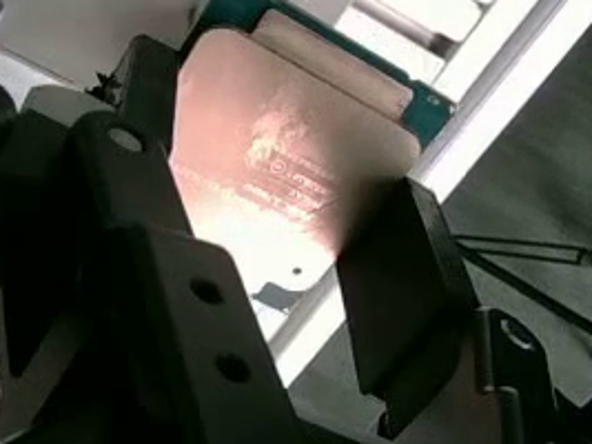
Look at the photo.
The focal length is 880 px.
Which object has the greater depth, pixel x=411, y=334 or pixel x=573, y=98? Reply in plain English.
The more distant is pixel x=573, y=98.
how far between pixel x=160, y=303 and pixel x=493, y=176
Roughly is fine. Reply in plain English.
Approximately 52 inches.
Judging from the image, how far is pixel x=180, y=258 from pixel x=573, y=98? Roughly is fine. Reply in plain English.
My estimate is 51 inches.
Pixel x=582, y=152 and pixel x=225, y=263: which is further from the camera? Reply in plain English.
Pixel x=582, y=152 sits farther back.
